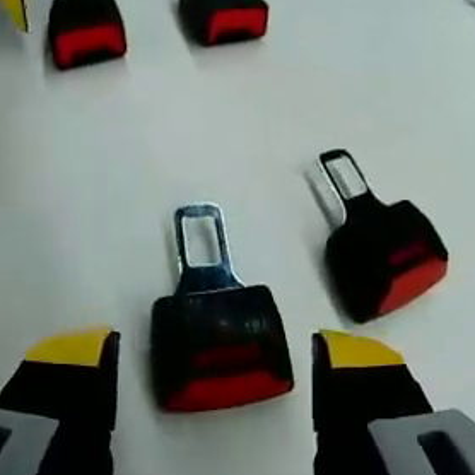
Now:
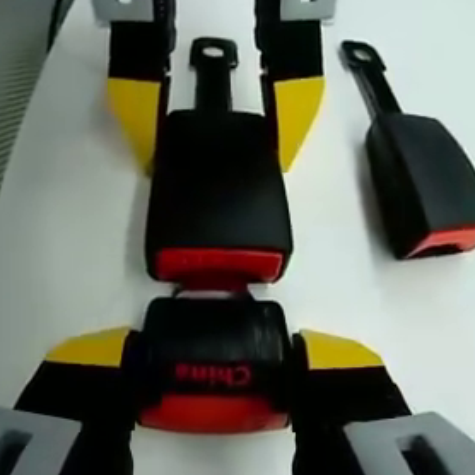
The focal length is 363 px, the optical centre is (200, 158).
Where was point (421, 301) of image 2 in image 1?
[237, 69]
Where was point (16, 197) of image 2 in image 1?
out of view
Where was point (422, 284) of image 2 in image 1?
[236, 61]
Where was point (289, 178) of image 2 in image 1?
[131, 30]
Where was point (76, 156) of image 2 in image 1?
[1, 54]
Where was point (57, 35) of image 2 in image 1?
out of view
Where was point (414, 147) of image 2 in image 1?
out of view
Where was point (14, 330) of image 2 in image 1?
out of view
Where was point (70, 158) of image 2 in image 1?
out of view
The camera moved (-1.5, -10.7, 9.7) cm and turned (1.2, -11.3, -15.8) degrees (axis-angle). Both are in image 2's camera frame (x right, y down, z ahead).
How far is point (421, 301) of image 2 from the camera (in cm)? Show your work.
In image 1: (237, 69)
Lens distortion: too large to triangulate
Depth by eye ≈ 13.7 cm
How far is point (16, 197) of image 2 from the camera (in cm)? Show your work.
In image 1: out of view, so can't triangulate
Depth by eye ≈ 15.7 cm
